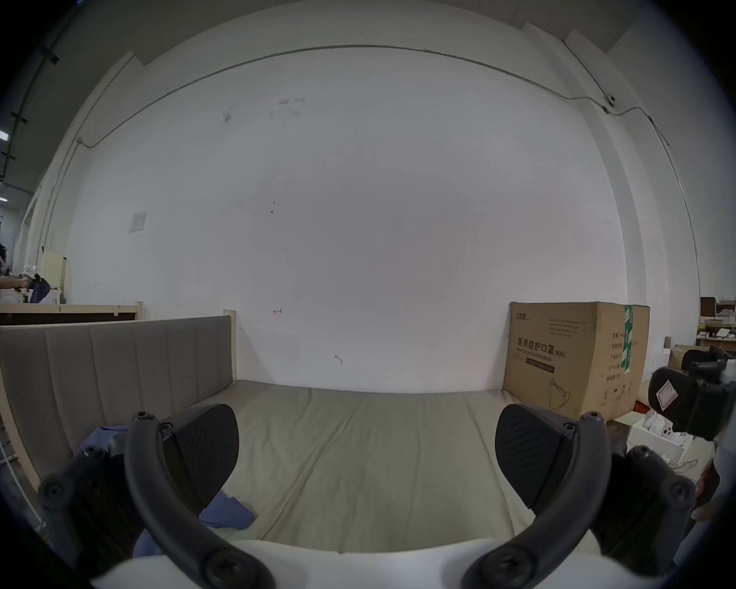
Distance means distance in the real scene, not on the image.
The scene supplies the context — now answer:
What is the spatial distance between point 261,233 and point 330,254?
41.6cm

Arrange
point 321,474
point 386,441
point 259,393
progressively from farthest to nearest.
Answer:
point 259,393, point 386,441, point 321,474

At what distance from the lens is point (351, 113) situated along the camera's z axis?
121.5 cm

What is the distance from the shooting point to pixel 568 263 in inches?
45.06

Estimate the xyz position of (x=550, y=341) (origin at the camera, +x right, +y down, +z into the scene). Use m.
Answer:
(0.788, 0.200, 0.778)

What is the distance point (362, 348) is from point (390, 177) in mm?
936

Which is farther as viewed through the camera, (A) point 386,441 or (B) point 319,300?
(B) point 319,300

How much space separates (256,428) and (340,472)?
35.2 cm

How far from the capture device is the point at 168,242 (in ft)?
3.746

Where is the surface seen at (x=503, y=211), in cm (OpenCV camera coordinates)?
(79.8, -49.2, 116.4)

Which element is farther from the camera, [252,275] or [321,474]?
[252,275]

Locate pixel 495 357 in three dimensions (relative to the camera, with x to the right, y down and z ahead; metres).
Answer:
(0.712, 0.349, 1.130)

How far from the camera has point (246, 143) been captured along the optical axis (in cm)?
118.9

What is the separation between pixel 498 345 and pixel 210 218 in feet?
6.071

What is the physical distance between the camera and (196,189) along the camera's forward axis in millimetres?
1160

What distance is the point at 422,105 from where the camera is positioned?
121.8 cm

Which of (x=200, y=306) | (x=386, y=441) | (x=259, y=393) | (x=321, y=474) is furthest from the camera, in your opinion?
(x=200, y=306)

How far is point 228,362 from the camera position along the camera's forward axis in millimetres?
1035

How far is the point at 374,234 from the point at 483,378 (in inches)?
38.73

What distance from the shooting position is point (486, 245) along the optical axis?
1.158m

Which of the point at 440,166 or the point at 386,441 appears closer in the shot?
the point at 386,441

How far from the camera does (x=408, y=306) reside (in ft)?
3.759

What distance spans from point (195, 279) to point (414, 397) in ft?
4.590
